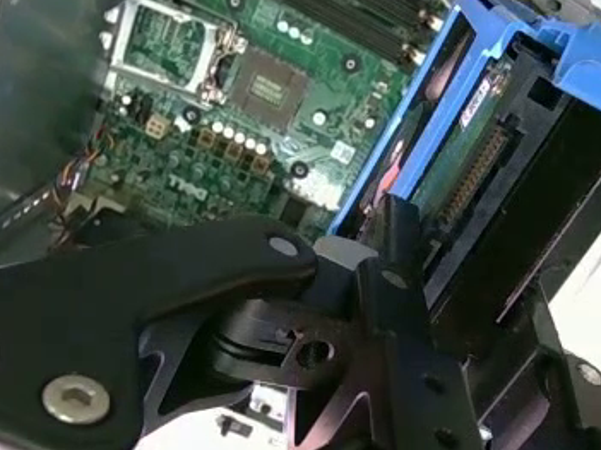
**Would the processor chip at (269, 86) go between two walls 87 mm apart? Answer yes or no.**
Yes

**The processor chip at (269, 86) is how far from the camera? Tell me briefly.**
About 412 mm from the camera.

